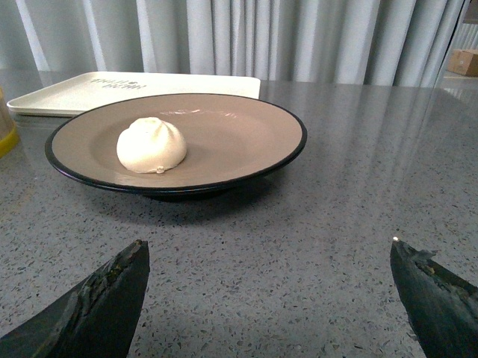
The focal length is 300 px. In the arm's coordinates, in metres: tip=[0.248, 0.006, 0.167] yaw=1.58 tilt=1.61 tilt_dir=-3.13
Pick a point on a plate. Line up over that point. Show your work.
Plate: pixel (246, 134)
Where the gripper would land: below the image
Error right in the image ~ -0.002 m
Error up in the image ~ 0.217 m
Image right, in the arm's axes = (cos(yaw), sin(yaw)) = (cos(1.58), sin(1.58)) = (-0.009, 1.000)
Image up, in the arm's axes = (-sin(yaw), cos(yaw)) = (-1.000, -0.009)
Move = error right * image right + error up * image up = -0.002 * (-0.009, 1.000) + 0.217 * (-1.000, -0.009) = (-0.217, -0.004) m
Target = tip + move = (0.248, 0.006) + (-0.217, -0.004) = (0.031, 0.002) m
Distance to move = sqrt((-0.217)**2 + (-0.004)**2) = 0.217 m
Lined up to begin with (within 0.02 m)? 0.217 >= 0.02, so no
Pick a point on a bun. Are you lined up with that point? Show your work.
Bun: pixel (151, 145)
Where the gripper would land: below the image
Error right in the image ~ -0.078 m
Error up in the image ~ 0.139 m
Image right, in the arm's axes = (cos(yaw), sin(yaw)) = (cos(1.58), sin(1.58)) = (-0.009, 1.000)
Image up, in the arm's axes = (-sin(yaw), cos(yaw)) = (-1.000, -0.009)
Move = error right * image right + error up * image up = -0.078 * (-0.009, 1.000) + 0.139 * (-1.000, -0.009) = (-0.138, -0.079) m
Target = tip + move = (0.248, 0.006) + (-0.138, -0.079) = (0.110, -0.073) m
Distance to move = sqrt((-0.138)**2 + (-0.079)**2) = 0.159 m
Lined up (within 0.02 m)? 0.159 >= 0.02, so no
